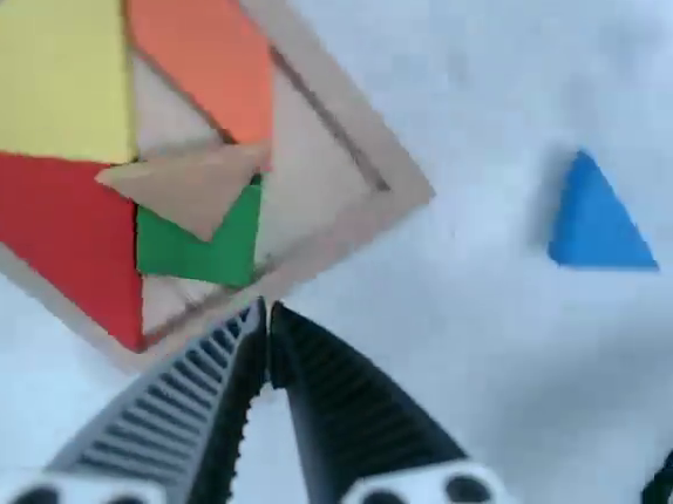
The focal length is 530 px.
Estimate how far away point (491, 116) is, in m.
0.15
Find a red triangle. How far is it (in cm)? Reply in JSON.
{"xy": [35, 217], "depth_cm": 15.5}
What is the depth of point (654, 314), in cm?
17.8
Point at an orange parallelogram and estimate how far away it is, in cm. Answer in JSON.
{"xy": [198, 41], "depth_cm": 13.2}
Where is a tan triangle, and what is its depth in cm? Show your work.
Pixel: (185, 185)
Edge pixels: (182, 149), (191, 233)
Apparent size = sqrt((191 - 182)**2 + (233 - 149)**2) = 84 px
Real size ~ 2.4 cm
Depth = focal length * real size / apparent size = 530 * 2.4 / 84 = 15.1 cm
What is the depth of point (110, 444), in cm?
8.3
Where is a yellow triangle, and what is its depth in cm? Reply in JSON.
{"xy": [40, 72], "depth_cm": 13.6}
